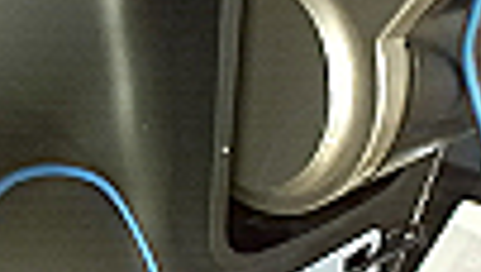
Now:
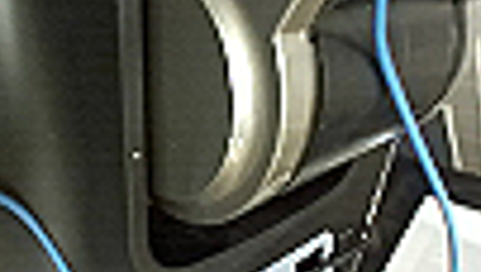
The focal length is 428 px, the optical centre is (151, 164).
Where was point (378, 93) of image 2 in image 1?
[457, 96]
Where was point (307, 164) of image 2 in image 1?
[387, 162]
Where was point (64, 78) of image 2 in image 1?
[160, 73]
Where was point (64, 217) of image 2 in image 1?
[148, 201]
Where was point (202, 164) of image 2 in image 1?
[291, 157]
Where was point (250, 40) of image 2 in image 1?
[351, 45]
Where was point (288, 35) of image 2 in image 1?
[388, 41]
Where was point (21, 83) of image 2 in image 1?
[121, 77]
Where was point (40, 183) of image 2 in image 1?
[130, 170]
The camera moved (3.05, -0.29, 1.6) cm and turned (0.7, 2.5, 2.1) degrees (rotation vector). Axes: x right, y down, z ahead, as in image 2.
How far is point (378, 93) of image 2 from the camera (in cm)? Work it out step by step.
Same point in image 1: (457, 96)
Lens distortion: small
With the camera's turn undone = (457, 96) rotated by (-0.7, -2.5, -2.1) degrees = (427, 93)
Shift in x = 427 - 378 = 49 px
Pixels from centre = 427 - 151 = 276 px
Depth = (focal length * move right - pixels from centre * move ahead) / shift = (428 * 3.05 - 276 * 1.6) / 49 = (1305.4 - 441.6) / 49 = 863.8 / 49 = 17.6 cm
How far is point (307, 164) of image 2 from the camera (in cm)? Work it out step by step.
Same point in image 1: (387, 162)
Lens distortion: small
With the camera's turn undone = (387, 162) rotated by (-0.7, -2.5, -2.1) degrees = (363, 159)
Shift in x = 363 - 307 = 56 px
Pixels from centre = 363 - 151 = 212 px
Depth = (focal length * move right - pixels from centre * move ahead) / shift = (428 * 3.05 - 212 * 1.6) / 56 = (1305.4 - 339.2) / 56 = 966.2 / 56 = 17.3 cm
